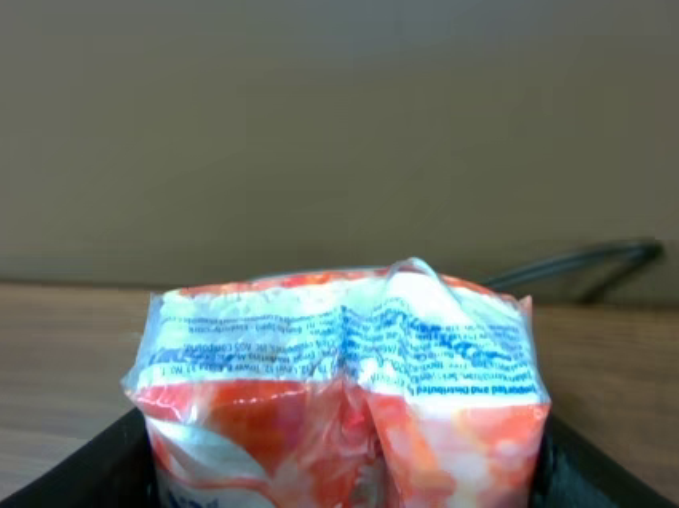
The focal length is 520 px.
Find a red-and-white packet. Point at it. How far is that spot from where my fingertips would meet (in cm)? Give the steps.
Where the fingertips would meet: pixel (342, 409), depth ≈ 9.5 cm
Red-and-white packet: pixel (341, 388), depth ≈ 6.8 cm
Forward = object depth − fingertip depth = 6.8 − 9.5 = -2.7 cm
Right of the fingertips ≈ 0.0 cm
Down from the fingertips ≈ -1.2 cm
Distance = √(forward² + right² + down²) = √((-2.7)² + 0.0² + (-1.2)²) = 3.0 cm
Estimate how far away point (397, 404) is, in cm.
6.6
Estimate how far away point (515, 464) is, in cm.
6.8
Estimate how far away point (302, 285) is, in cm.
8.1
